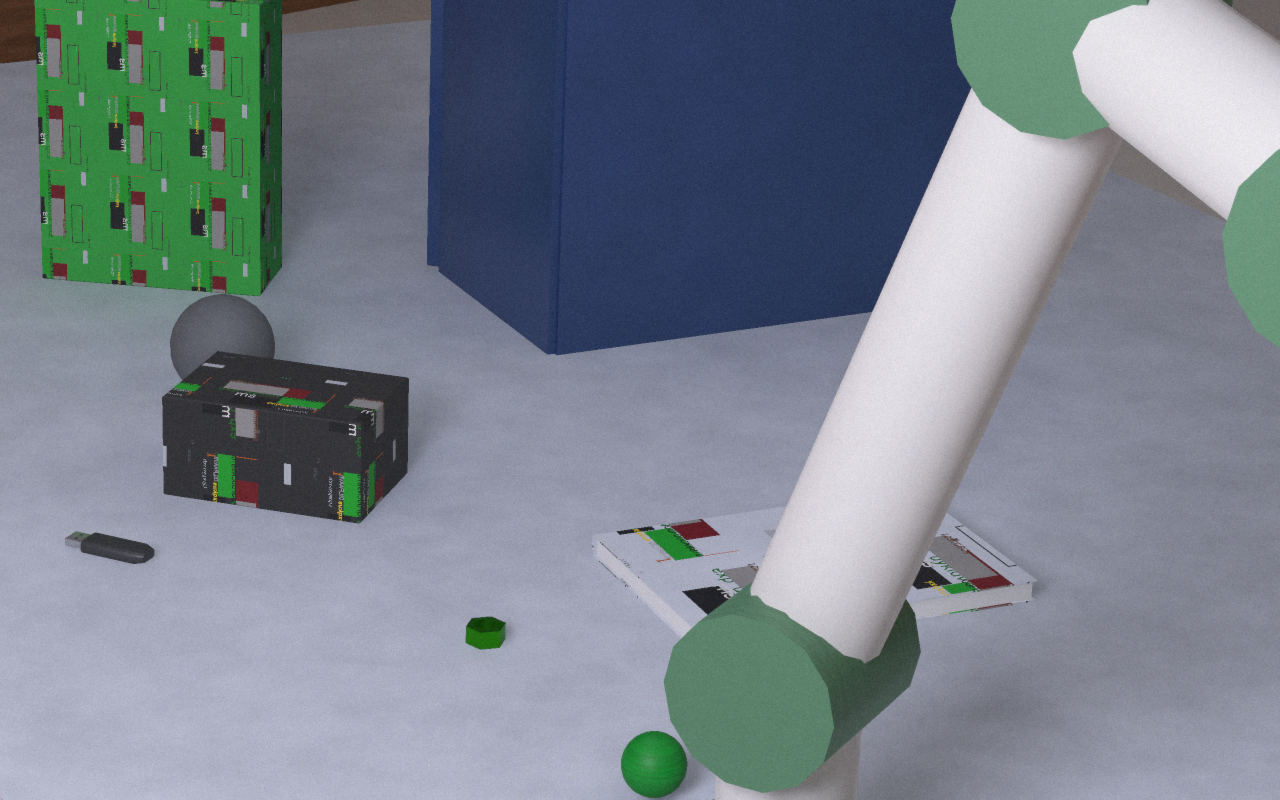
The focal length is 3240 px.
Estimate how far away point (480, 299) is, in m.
2.261
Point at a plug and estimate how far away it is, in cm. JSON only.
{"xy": [111, 547], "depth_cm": 183.1}
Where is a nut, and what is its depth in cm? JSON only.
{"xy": [485, 632], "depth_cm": 174.0}
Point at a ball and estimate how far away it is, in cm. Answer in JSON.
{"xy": [219, 332], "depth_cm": 203.4}
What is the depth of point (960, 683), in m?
1.727
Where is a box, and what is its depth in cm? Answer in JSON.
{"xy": [285, 436], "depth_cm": 188.8}
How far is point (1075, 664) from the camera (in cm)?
175.5
